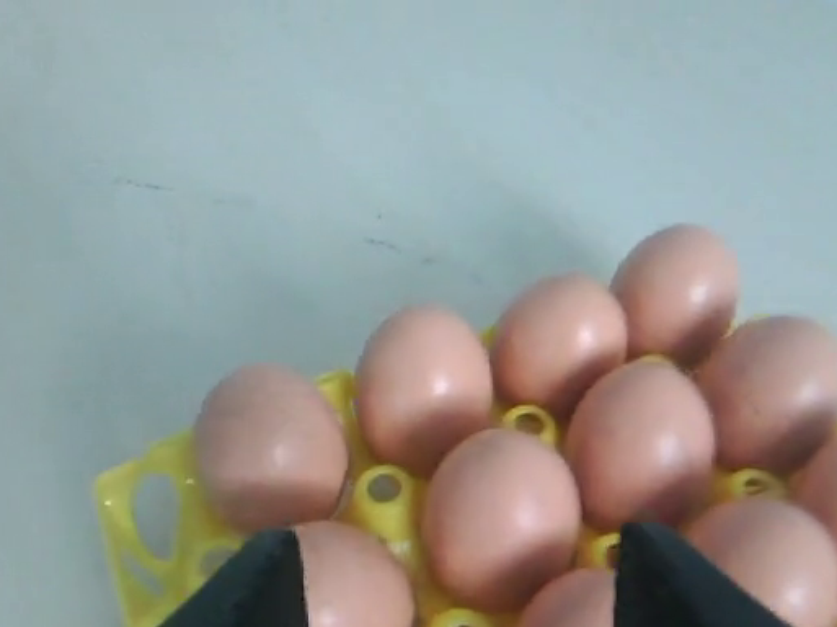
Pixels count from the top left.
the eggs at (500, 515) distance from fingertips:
0.083 metres
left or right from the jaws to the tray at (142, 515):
left
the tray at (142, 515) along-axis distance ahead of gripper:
0.127 metres
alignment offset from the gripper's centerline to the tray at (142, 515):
left: 0.098 metres; down: 0.064 metres
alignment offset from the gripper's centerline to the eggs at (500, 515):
right: 0.013 metres; down: 0.034 metres
